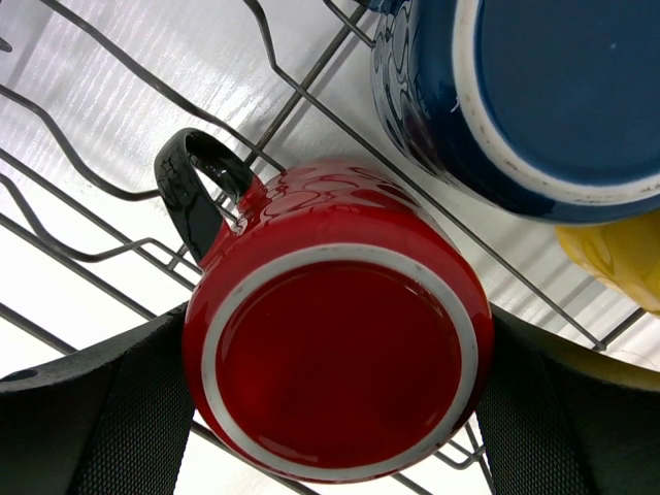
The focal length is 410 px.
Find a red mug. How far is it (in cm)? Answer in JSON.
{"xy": [337, 330], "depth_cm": 10.1}
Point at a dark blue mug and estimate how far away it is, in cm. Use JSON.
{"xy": [523, 102], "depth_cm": 8.3}
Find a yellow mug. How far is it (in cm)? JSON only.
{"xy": [617, 252], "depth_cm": 13.6}
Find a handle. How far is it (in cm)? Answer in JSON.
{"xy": [196, 231], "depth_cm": 11.0}
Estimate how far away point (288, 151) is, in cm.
18.7
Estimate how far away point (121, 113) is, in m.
0.183
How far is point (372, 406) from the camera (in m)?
0.107
